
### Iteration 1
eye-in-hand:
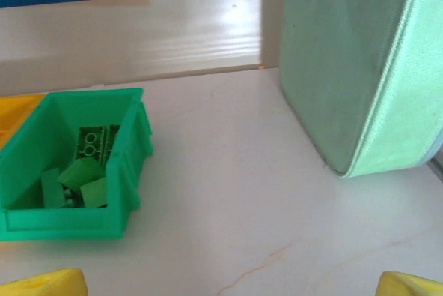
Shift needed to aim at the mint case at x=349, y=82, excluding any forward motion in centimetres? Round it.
right 12, up 3


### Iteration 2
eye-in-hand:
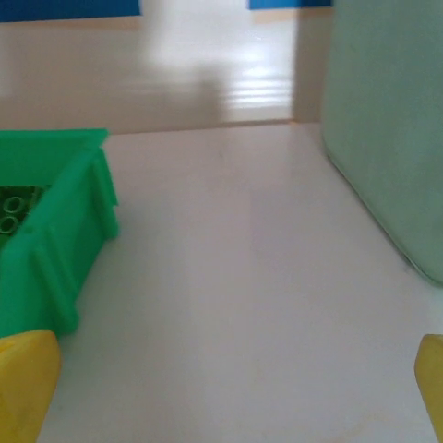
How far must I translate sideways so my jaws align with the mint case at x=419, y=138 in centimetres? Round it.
right 12

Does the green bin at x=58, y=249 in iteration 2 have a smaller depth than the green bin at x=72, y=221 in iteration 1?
Yes

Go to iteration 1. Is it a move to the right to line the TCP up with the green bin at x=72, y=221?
No

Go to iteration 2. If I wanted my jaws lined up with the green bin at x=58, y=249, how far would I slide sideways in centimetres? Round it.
left 9

